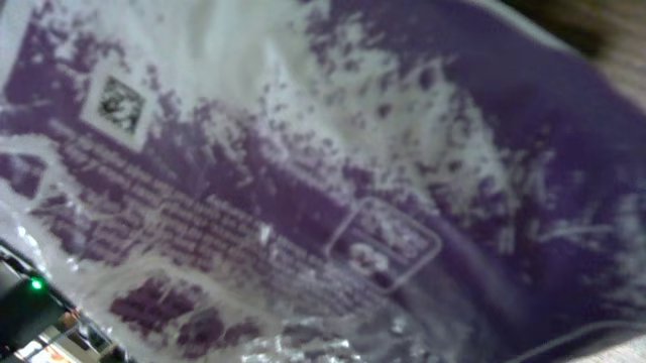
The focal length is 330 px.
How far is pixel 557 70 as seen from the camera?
0.215 ft

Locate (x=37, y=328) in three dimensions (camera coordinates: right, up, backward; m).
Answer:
(-0.316, -0.166, -0.364)

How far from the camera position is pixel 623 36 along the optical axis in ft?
0.20

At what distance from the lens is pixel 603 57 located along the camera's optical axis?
6.3 centimetres

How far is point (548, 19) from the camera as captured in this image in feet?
0.21

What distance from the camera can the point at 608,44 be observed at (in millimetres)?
62

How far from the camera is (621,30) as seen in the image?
0.06 metres

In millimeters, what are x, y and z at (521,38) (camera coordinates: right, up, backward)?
(41, 29, -66)

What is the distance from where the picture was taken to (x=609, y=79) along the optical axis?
6.4 centimetres

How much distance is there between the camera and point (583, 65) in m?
0.07

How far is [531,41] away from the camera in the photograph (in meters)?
0.07

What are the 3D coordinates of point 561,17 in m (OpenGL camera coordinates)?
(0.047, 0.031, -0.063)
